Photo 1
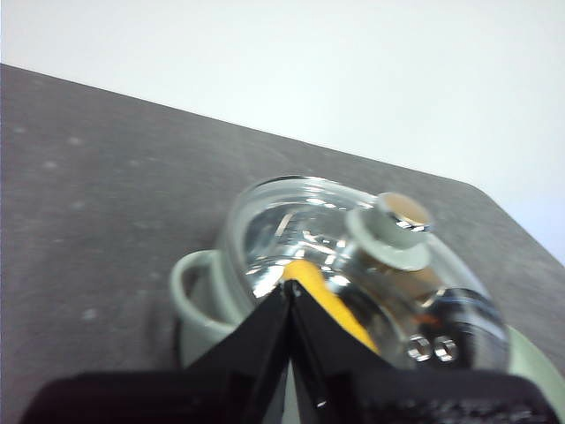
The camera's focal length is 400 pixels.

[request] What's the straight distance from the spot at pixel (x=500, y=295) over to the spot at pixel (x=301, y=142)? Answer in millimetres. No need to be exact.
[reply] 467 millimeters
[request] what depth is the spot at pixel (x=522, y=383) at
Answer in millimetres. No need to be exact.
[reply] 55 millimeters
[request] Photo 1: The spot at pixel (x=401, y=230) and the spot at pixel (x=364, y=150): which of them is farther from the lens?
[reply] The spot at pixel (x=364, y=150)
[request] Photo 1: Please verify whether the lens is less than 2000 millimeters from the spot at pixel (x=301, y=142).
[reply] Yes
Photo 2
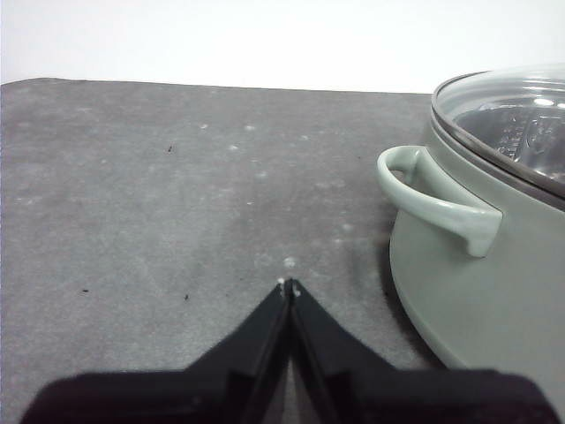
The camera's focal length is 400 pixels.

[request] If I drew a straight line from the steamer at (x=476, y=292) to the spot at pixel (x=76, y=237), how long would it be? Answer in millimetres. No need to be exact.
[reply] 304 millimeters
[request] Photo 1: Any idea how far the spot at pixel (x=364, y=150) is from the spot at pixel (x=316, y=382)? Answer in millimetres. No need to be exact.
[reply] 875 millimeters
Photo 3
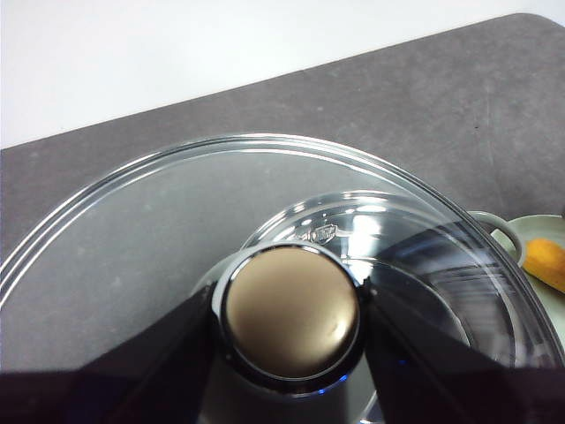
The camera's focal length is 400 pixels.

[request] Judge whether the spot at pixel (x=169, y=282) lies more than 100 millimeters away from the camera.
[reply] Yes
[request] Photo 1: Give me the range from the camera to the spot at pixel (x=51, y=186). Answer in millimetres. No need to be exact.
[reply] 449 millimeters
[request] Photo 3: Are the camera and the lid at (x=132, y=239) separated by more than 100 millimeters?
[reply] Yes
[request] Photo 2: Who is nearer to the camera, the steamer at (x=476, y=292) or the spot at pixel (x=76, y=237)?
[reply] The steamer at (x=476, y=292)
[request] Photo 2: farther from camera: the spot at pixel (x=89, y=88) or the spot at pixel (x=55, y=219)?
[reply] The spot at pixel (x=89, y=88)
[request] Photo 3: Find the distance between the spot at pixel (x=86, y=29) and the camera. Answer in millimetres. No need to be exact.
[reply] 577 millimeters
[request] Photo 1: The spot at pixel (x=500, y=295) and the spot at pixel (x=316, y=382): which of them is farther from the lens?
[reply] The spot at pixel (x=500, y=295)
